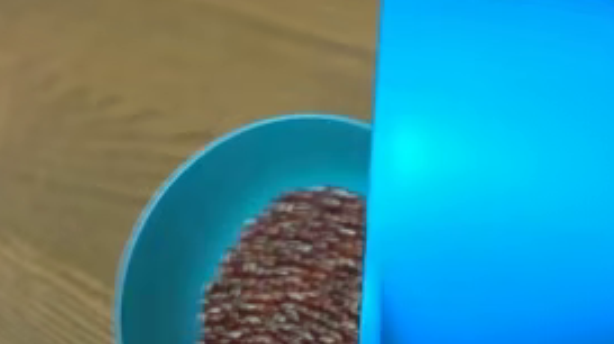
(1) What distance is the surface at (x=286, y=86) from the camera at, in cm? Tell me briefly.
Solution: 49.1 cm from the camera.
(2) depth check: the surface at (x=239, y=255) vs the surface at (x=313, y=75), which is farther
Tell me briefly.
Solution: The surface at (x=313, y=75) lies farther out.
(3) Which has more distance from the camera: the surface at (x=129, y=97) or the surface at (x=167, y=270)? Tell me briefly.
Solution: Probably the surface at (x=129, y=97).
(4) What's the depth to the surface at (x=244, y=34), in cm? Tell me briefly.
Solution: Roughly 51.9 cm from the viewpoint.
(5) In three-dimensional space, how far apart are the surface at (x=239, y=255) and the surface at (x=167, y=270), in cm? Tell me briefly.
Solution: I get 3.9 cm.
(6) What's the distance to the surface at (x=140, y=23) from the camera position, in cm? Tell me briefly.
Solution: 55.2 cm.
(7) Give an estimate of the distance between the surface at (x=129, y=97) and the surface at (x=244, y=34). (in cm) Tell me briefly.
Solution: The distance is about 9.2 cm.
